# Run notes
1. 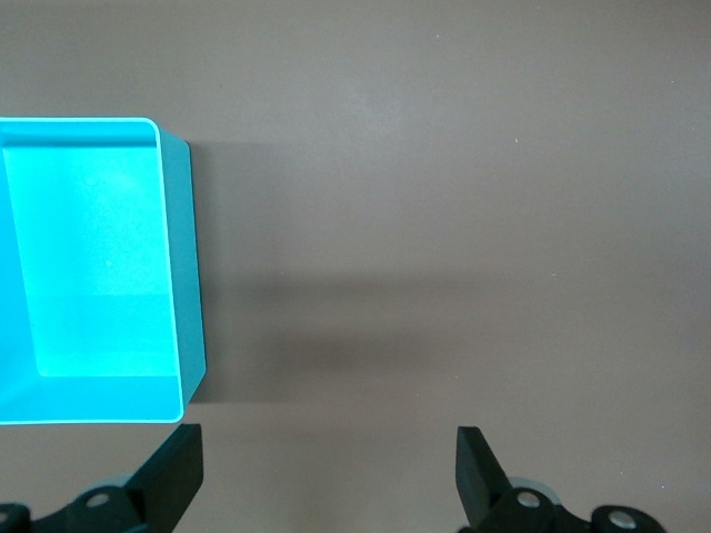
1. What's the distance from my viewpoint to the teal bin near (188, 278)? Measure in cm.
49.9
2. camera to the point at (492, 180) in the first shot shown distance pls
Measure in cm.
52.6
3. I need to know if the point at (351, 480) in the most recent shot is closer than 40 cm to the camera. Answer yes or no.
No.
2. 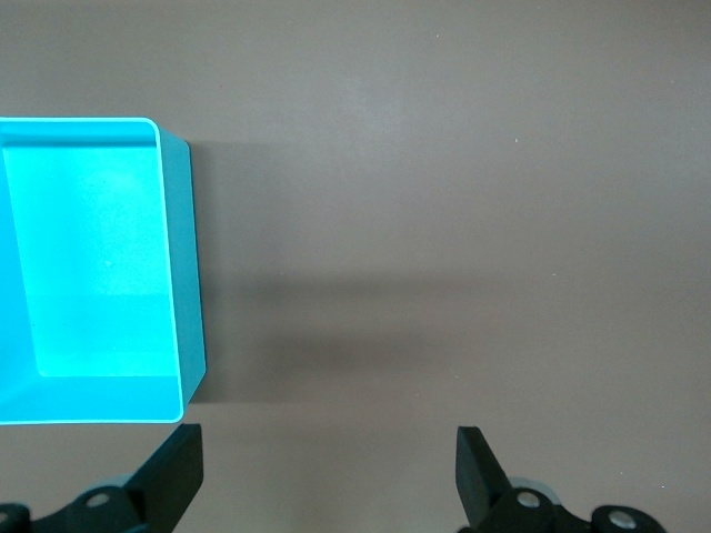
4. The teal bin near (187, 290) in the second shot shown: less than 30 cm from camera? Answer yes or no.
No.
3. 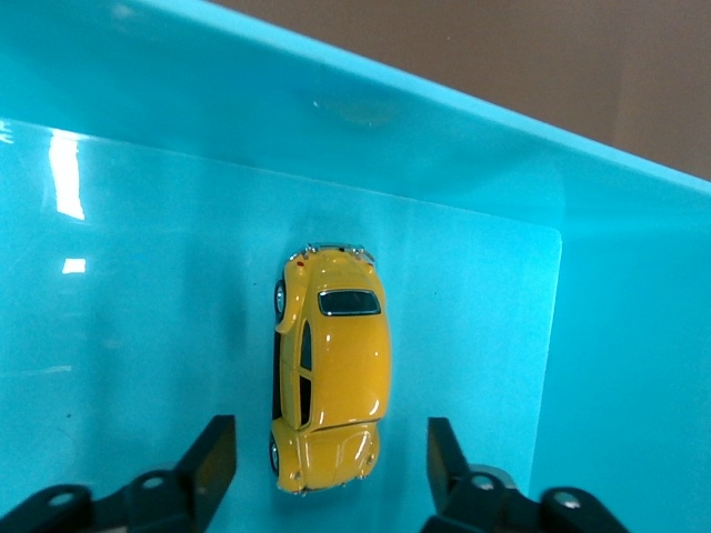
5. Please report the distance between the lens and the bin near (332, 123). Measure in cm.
12.8
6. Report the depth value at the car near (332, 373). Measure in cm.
16.6
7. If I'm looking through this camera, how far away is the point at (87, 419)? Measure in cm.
16.6
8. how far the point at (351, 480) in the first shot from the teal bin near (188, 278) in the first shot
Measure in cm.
35.7
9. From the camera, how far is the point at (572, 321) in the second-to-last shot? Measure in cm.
56.1
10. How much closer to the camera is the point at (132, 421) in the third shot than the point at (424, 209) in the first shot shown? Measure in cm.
35.8
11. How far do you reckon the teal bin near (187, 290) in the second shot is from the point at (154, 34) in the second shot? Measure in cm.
29.7
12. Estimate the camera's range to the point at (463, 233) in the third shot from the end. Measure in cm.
53.8
